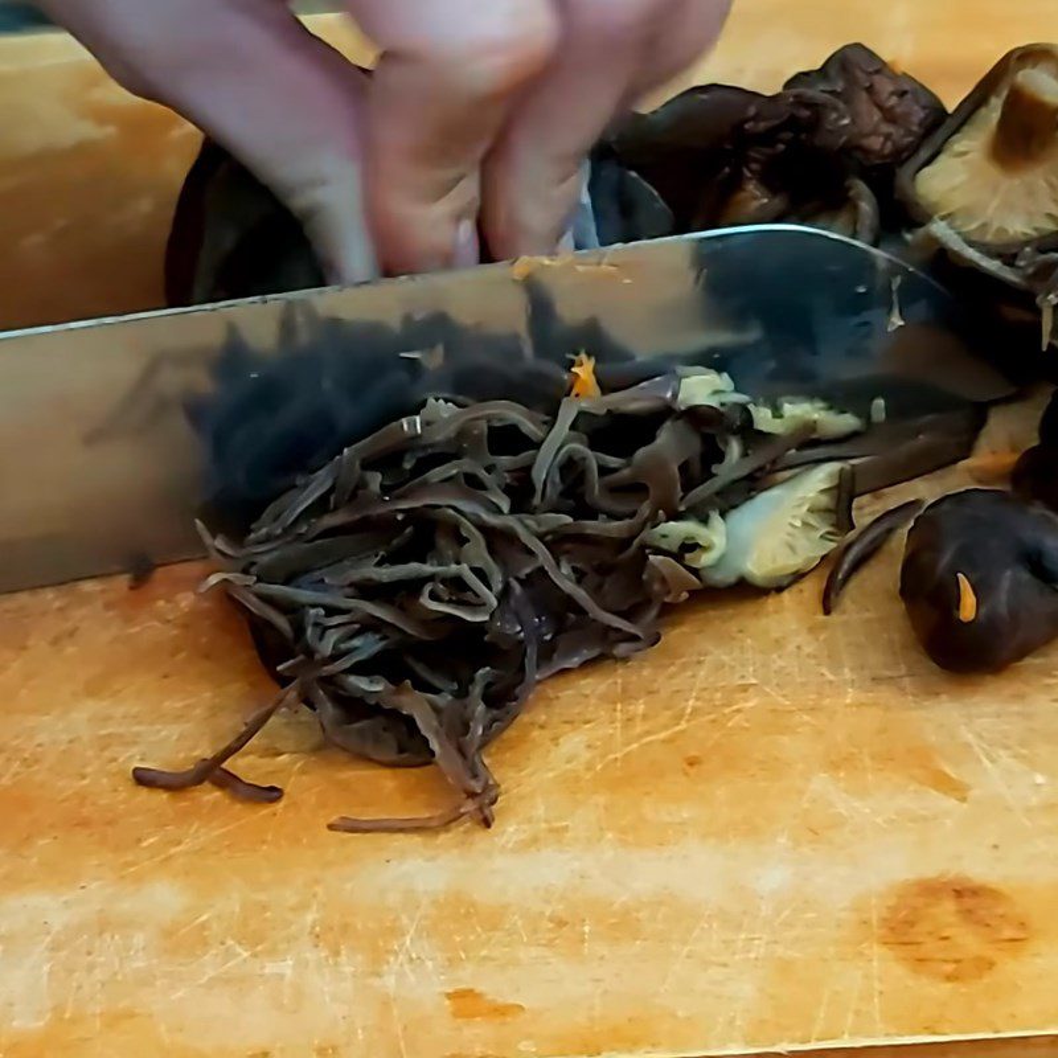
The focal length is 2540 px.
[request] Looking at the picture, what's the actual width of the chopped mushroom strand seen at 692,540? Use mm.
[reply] Roughly 9 mm.
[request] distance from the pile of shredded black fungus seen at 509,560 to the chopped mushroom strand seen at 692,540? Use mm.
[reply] Roughly 36 mm.
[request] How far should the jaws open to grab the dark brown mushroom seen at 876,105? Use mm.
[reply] Roughly 26 mm.
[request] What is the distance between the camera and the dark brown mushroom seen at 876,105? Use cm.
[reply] Roughly 52.9 cm.
